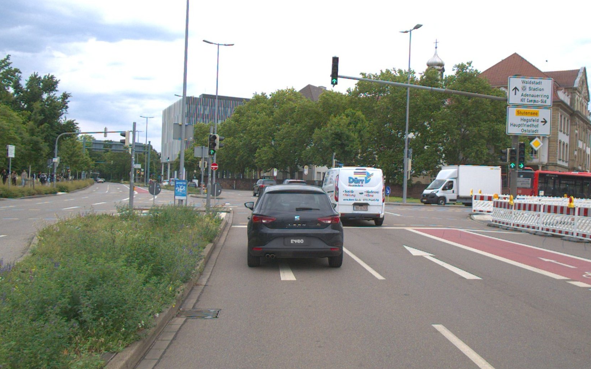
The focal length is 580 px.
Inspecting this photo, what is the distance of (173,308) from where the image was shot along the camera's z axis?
5878mm

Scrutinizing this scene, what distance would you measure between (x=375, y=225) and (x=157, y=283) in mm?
15861

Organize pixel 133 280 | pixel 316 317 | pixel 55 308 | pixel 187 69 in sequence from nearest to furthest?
pixel 55 308, pixel 133 280, pixel 316 317, pixel 187 69

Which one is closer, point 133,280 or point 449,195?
point 133,280

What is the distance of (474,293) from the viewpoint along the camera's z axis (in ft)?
27.4

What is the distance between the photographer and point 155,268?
6.71m

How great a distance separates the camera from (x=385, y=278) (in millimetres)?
9541

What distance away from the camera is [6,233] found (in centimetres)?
1528

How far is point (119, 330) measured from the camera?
5.18 meters

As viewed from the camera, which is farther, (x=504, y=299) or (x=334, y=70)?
(x=334, y=70)

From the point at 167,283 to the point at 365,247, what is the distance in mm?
8316

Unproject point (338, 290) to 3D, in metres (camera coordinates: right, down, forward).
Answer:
(0.64, 1.49, 8.55)

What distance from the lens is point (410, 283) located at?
9.17 m

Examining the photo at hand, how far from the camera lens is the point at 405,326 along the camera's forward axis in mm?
6415

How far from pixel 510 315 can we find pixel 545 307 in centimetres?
77

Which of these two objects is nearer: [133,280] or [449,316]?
[133,280]

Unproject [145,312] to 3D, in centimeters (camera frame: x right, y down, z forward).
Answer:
(-136, 110, 527)

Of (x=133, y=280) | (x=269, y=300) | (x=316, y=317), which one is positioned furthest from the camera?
(x=269, y=300)

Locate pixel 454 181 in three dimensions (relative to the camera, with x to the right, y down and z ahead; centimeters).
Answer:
(1258, -24, 4540)

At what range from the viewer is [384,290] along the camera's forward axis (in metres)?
8.60

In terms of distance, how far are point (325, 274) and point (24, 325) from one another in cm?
602

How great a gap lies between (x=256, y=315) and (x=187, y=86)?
22.0 meters

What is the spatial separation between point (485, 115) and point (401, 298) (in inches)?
2973
